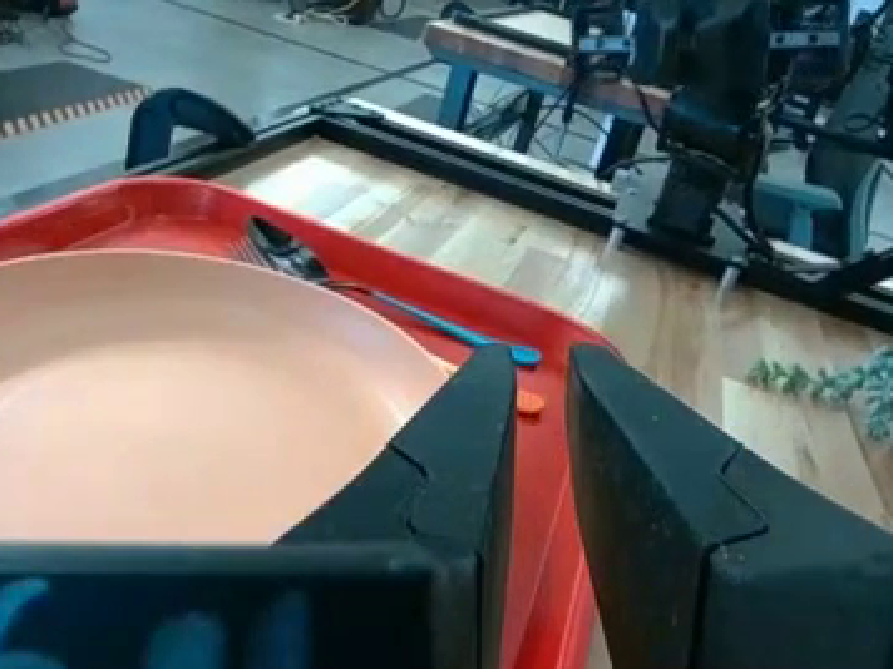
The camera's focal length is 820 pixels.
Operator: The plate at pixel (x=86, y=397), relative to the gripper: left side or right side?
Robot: Confirmed: left.
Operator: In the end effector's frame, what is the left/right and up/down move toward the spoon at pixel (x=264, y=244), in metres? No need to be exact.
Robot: Move the gripper 0.14 m to the left and 0.12 m down.
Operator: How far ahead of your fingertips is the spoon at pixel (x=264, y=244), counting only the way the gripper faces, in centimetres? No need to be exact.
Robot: About 38 cm, forward only.
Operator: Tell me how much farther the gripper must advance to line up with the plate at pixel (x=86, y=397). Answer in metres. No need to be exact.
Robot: 0.21 m forward.
